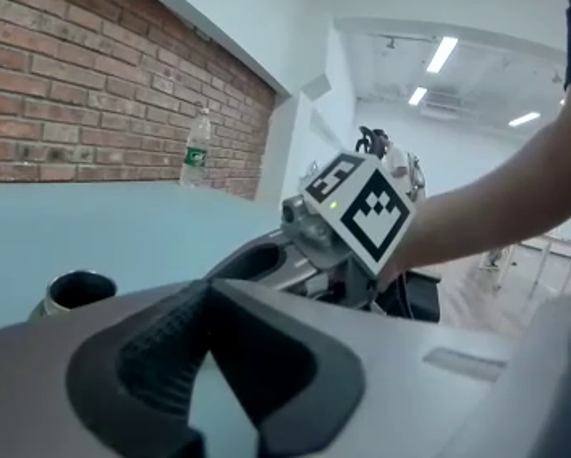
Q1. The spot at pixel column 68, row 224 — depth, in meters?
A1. 0.350 m

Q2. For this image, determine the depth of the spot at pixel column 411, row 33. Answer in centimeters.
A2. 150.0 cm

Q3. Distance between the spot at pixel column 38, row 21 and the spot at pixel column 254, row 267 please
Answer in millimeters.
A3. 724 mm

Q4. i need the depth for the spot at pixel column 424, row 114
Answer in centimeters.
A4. 503.6 cm

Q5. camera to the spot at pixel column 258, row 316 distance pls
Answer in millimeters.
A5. 85 mm

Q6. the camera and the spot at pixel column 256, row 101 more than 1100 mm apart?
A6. yes

